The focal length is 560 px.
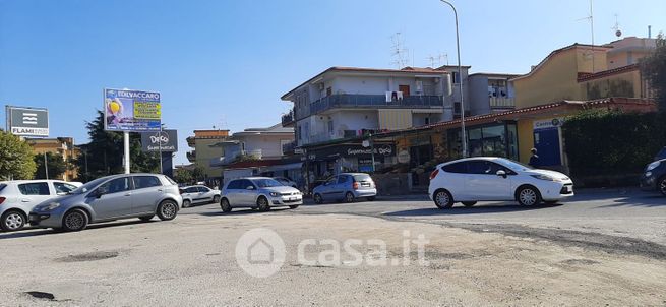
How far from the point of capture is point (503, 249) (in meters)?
8.79

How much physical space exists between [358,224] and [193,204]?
24.5 metres

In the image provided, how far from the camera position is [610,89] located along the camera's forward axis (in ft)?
113

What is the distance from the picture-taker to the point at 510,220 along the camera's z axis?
508 inches

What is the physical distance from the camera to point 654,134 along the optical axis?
74.7ft

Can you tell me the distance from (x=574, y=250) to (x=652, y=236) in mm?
1960

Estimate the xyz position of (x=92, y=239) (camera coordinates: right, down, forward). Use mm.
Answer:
(-5670, 2021, 13250)

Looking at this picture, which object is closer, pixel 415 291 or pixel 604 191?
pixel 415 291

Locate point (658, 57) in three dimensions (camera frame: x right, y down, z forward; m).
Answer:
(13.76, -4.06, 23.81)

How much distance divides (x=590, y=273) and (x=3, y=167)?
131 feet

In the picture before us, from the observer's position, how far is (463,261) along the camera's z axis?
26.2 ft

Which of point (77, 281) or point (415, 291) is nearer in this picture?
point (415, 291)

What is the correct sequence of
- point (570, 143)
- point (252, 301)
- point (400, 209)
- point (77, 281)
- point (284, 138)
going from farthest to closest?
point (284, 138), point (570, 143), point (400, 209), point (77, 281), point (252, 301)

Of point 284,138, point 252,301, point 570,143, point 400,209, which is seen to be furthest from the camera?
point 284,138

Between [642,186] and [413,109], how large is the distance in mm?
37659

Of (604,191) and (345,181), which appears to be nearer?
(604,191)

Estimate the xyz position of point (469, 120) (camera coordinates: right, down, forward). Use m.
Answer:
(7.86, -1.91, 32.47)

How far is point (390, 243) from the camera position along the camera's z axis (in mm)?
9938

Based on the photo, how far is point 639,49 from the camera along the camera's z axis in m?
42.6

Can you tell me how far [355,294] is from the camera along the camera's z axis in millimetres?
6441

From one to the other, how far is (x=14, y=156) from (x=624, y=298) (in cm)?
4107

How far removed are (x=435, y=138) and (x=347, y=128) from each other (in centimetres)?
1791

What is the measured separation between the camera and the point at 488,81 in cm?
5738
